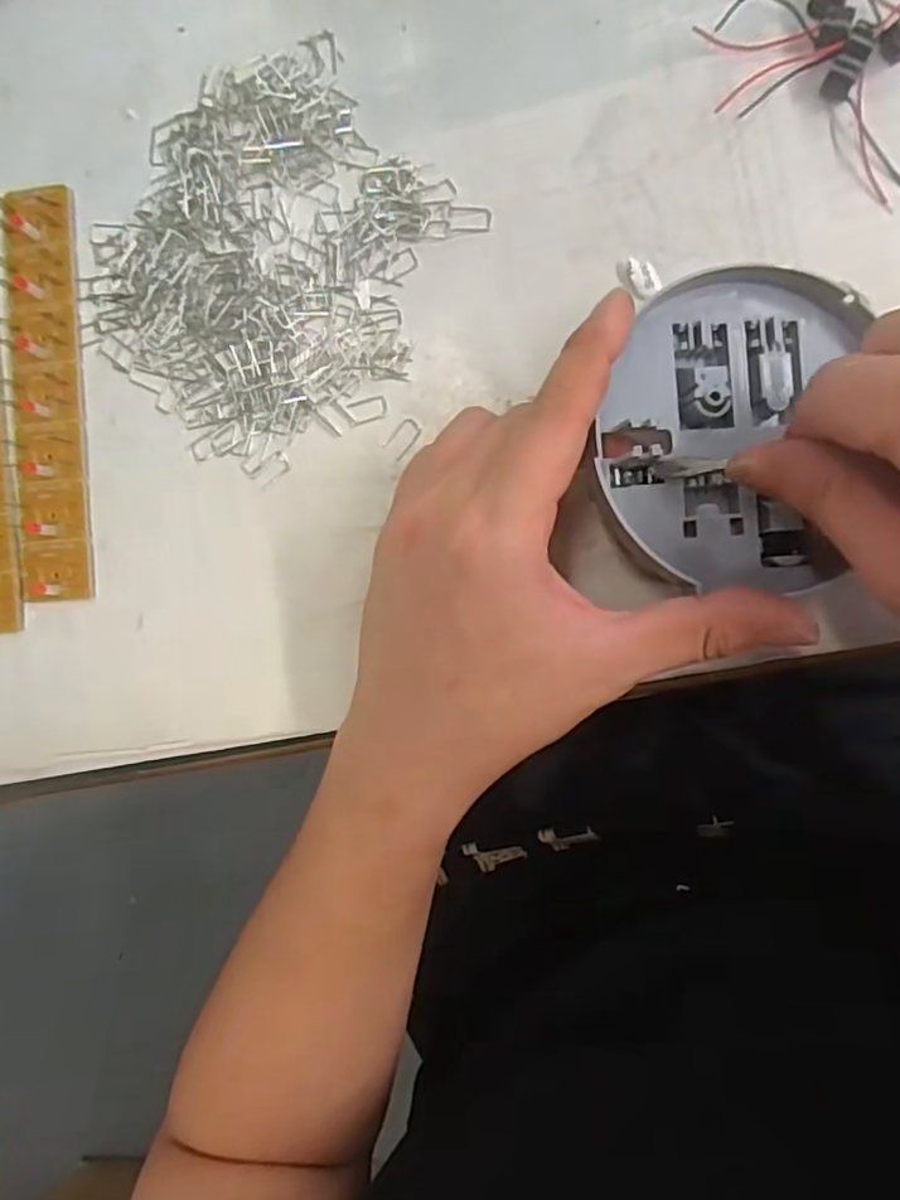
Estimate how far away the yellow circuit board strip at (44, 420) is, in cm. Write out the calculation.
Endpoints: (34, 187), (60, 601)
Real span ~ 16.8 cm
Span in pixels = sqrt((60 - 34)**2 + (601 - 187)**2) = 415 px
Focal length ~ 720 px
Depth = focal length * real span / span in pixels = 720 * 16.8 / 415 = 29.1 cm
